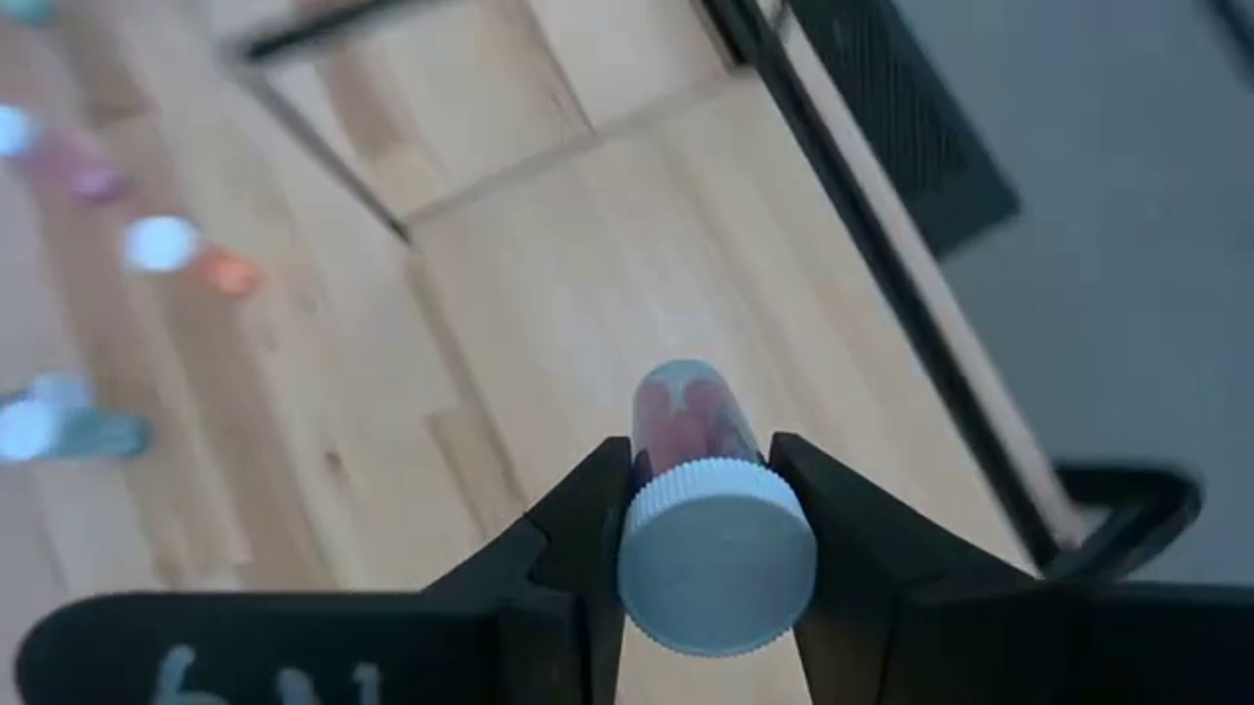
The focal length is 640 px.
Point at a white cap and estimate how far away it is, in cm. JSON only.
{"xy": [720, 549], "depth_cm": 8.1}
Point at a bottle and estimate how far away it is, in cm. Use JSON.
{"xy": [36, 147], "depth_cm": 30.6}
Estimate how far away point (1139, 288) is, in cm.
123.8
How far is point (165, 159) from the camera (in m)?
0.361
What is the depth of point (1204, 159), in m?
1.289
